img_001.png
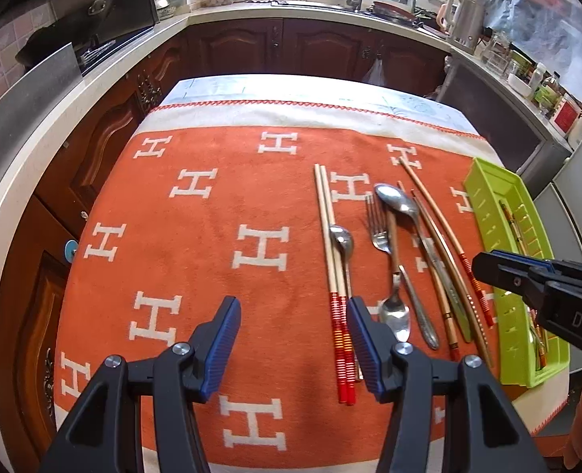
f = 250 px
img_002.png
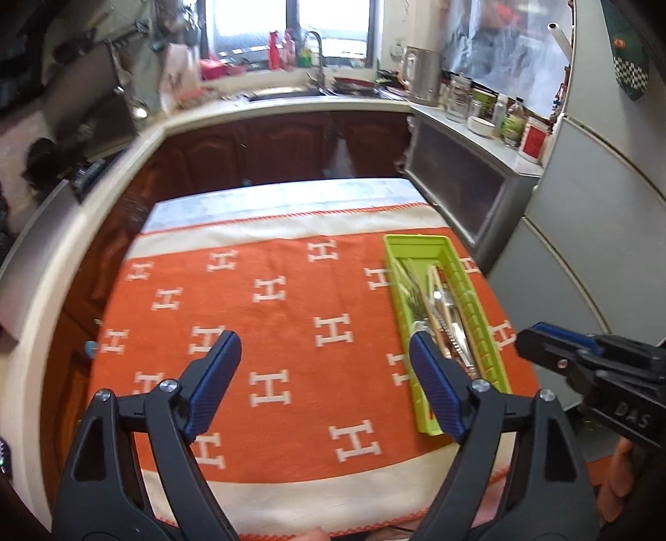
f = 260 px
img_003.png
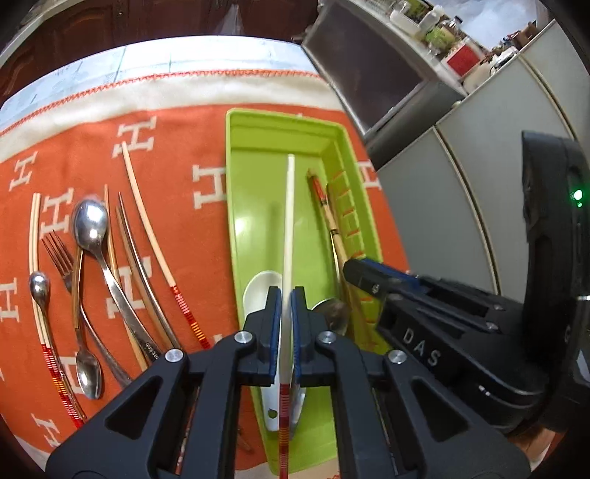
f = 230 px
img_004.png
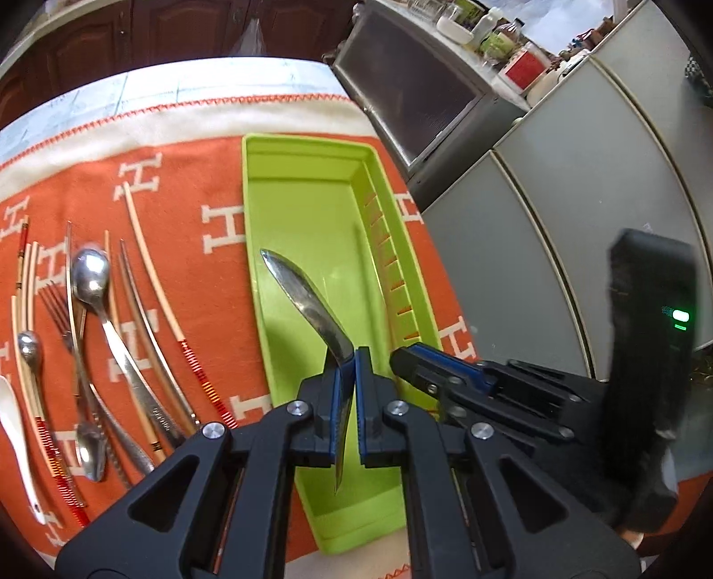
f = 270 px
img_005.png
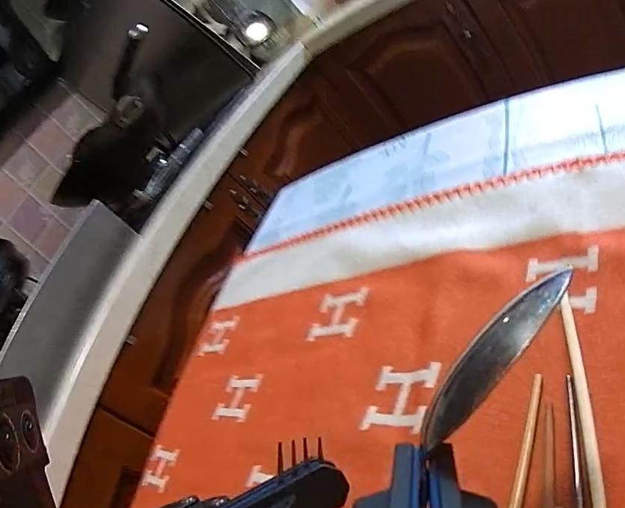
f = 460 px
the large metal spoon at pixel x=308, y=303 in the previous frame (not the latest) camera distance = 104 mm.
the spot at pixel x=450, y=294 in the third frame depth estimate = 114 mm.
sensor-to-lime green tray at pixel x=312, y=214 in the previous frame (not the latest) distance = 233 mm.
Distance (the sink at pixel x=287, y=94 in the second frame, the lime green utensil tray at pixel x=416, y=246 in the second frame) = 1099 mm.
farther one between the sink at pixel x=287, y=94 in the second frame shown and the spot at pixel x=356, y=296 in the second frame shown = The sink at pixel x=287, y=94 in the second frame shown.
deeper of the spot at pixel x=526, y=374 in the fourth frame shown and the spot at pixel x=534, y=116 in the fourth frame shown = The spot at pixel x=534, y=116 in the fourth frame shown.
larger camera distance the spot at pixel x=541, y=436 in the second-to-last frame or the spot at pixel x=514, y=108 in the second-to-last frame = The spot at pixel x=514, y=108 in the second-to-last frame.
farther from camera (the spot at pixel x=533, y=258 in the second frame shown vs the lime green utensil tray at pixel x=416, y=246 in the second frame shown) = The spot at pixel x=533, y=258 in the second frame shown.
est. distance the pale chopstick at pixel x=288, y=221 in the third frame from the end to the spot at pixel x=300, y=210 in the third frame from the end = 73 mm.
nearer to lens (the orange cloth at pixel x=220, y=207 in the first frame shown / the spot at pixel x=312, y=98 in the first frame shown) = The orange cloth at pixel x=220, y=207 in the first frame shown.
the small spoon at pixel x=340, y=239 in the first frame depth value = 217 mm.
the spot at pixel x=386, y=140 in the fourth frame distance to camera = 692 mm.
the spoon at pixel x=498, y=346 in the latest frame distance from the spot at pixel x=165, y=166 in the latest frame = 852 mm.
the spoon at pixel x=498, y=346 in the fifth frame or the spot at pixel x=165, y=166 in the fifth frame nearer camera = The spoon at pixel x=498, y=346 in the fifth frame.
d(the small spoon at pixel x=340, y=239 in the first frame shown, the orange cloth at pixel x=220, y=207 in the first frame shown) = 121 mm.
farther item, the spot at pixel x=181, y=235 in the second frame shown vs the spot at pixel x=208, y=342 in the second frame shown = The spot at pixel x=181, y=235 in the second frame shown.
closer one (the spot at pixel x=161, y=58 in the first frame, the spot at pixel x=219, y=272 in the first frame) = The spot at pixel x=219, y=272 in the first frame.
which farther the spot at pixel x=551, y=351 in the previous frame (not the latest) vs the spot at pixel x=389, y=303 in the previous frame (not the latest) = The spot at pixel x=551, y=351 in the previous frame (not the latest).
